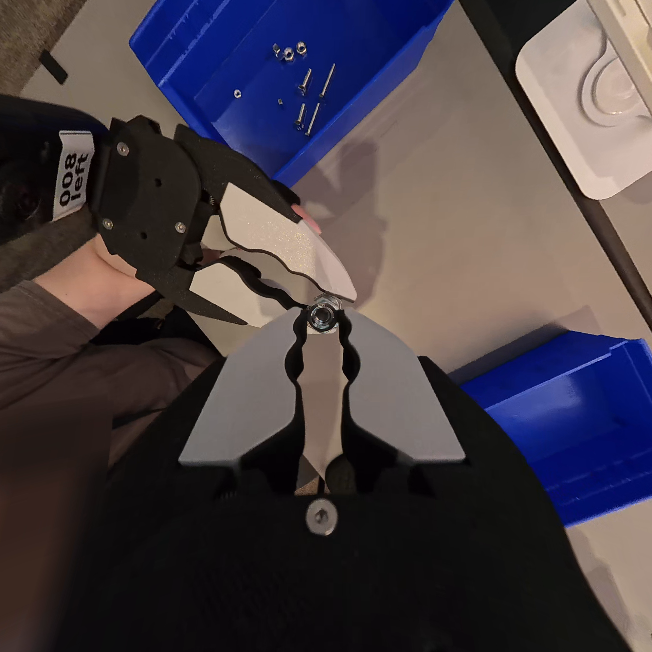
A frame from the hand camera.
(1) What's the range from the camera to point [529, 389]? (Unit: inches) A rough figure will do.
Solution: approx. 14 inches
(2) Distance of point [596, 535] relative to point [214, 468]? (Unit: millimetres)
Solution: approx. 773 millimetres
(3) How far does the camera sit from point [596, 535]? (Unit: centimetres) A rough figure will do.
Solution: approx. 51 centimetres
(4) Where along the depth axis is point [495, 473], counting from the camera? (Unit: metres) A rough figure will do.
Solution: approx. 0.06 metres
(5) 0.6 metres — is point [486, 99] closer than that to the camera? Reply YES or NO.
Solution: YES
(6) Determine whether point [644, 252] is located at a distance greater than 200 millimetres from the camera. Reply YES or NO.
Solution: YES
